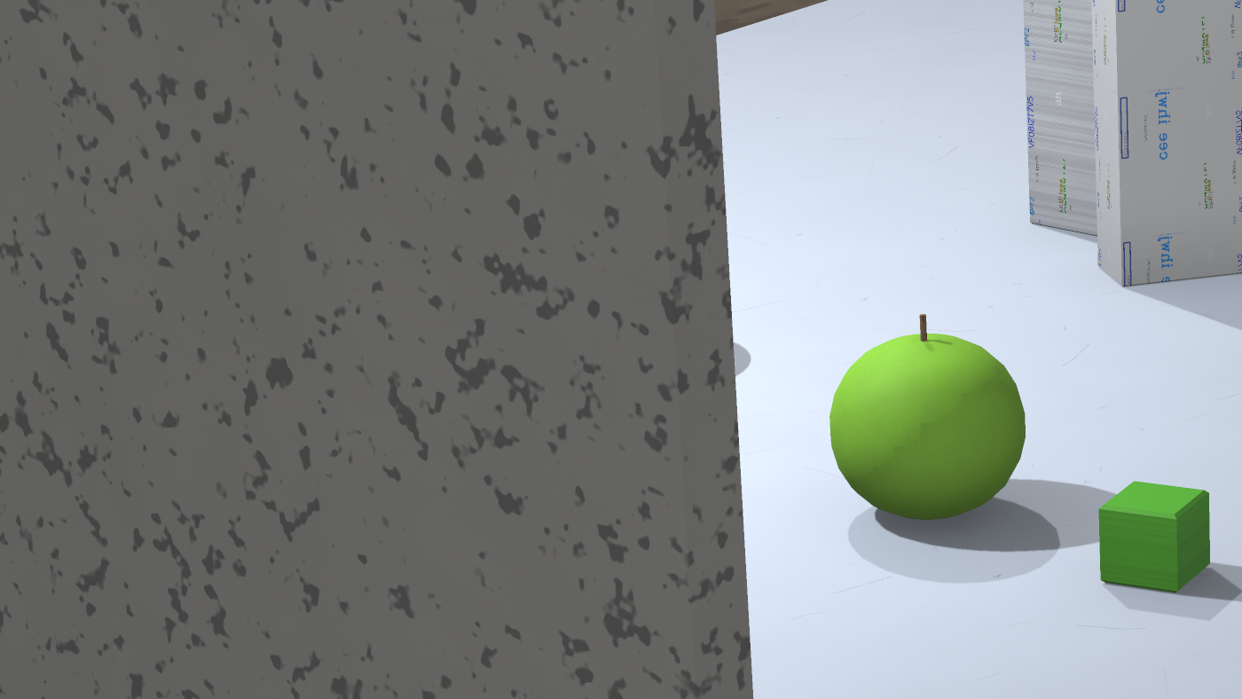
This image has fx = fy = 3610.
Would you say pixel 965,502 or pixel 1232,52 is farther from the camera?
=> Pixel 1232,52.
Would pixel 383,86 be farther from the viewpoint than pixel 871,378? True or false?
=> False.
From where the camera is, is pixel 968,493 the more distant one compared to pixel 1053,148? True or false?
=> False.
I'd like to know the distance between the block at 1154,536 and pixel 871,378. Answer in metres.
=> Around 0.13 m.
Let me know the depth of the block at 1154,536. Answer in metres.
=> Around 1.30 m.
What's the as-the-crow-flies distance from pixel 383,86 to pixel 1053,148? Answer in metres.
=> Around 0.97 m.
